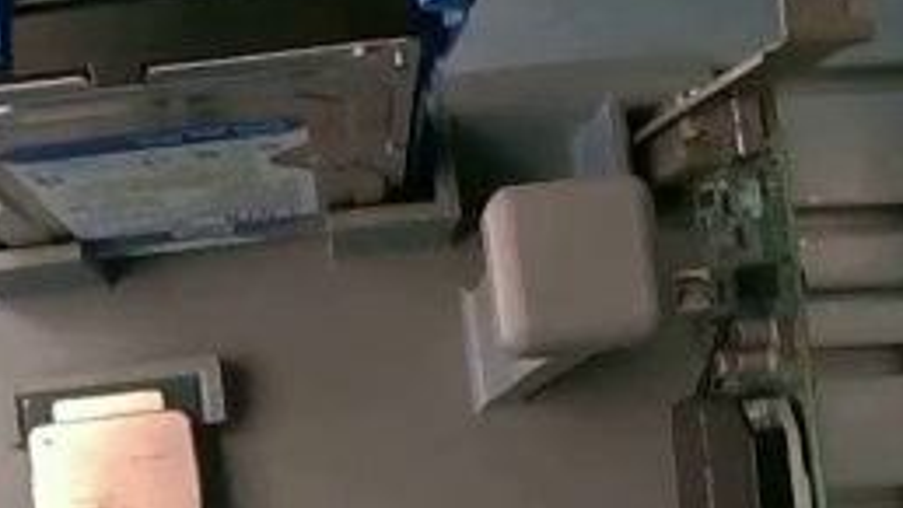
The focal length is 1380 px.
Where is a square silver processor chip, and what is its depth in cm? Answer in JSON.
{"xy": [113, 460], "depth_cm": 35.6}
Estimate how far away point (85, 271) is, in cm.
34.9
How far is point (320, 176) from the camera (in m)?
0.307
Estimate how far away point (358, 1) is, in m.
0.227
